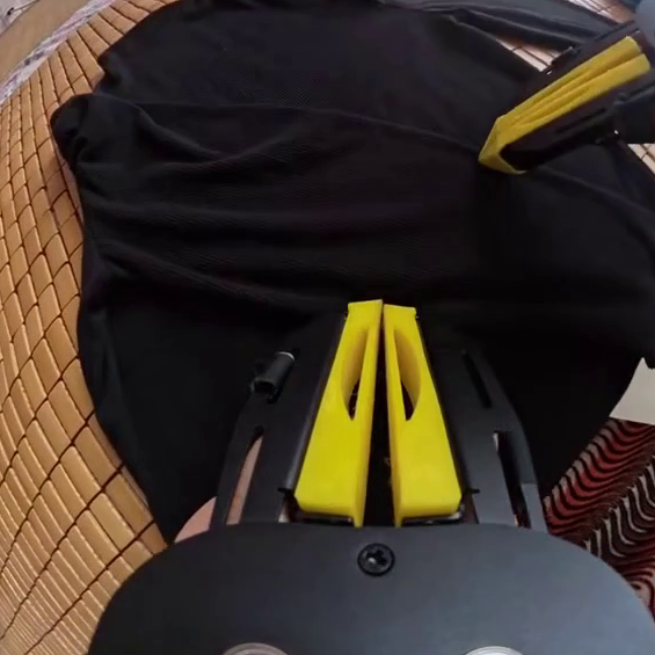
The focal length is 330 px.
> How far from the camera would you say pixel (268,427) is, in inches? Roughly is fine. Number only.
3
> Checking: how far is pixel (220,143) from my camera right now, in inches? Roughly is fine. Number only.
7
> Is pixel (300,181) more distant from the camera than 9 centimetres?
yep
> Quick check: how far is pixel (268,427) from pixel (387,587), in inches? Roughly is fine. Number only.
2
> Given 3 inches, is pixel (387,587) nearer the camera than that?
yep
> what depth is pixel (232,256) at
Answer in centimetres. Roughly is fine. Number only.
17
